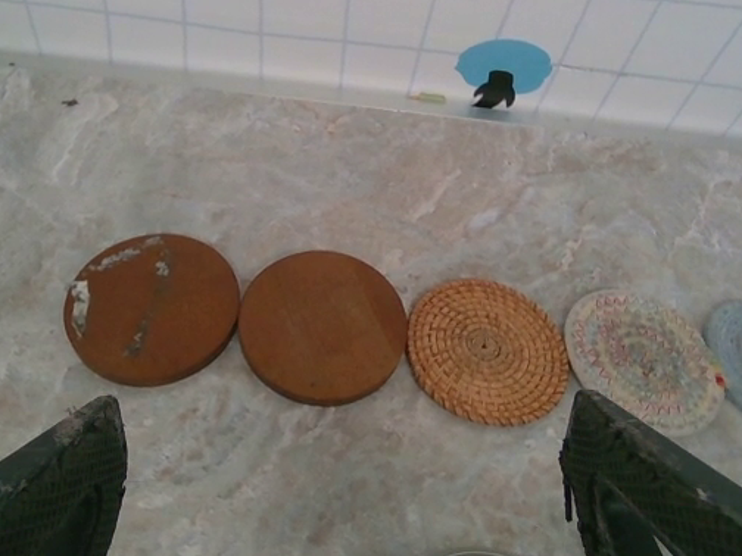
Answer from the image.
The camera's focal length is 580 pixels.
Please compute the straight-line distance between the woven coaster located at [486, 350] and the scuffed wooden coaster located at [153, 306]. 21.6cm.
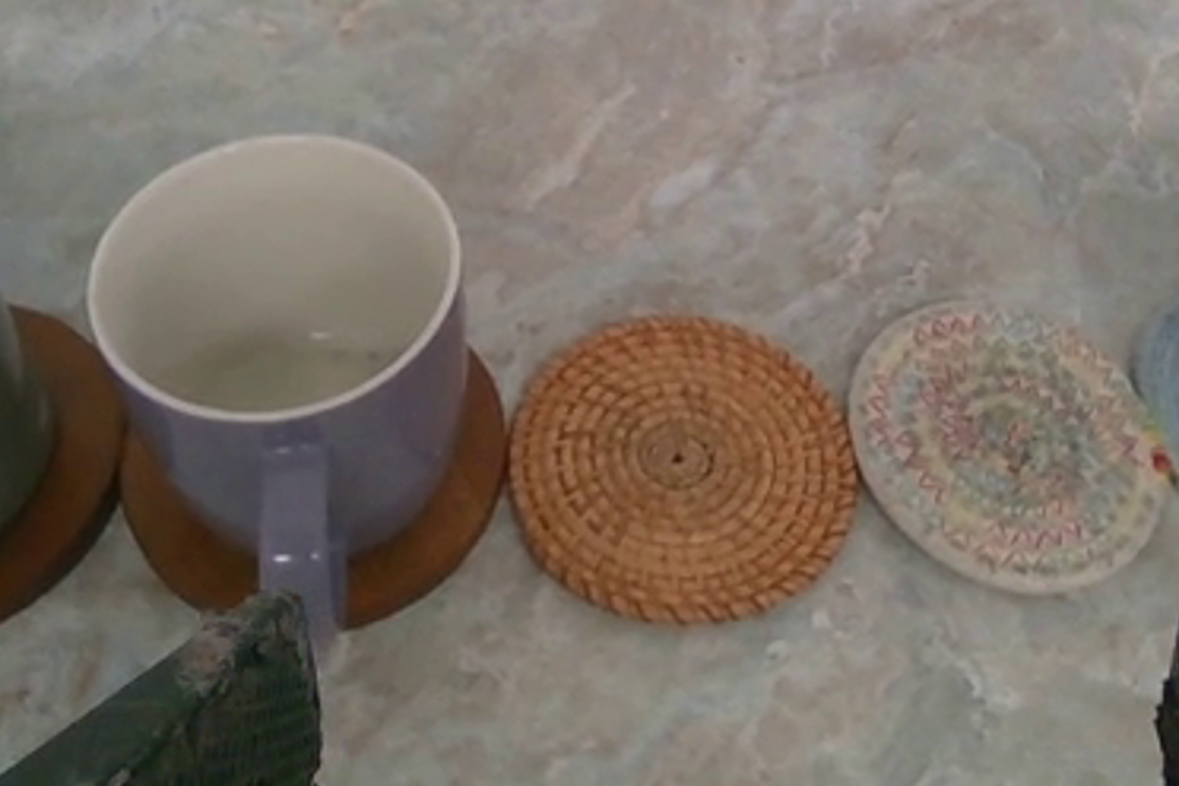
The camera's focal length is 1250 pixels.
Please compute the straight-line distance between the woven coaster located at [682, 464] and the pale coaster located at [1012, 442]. 10.7cm.
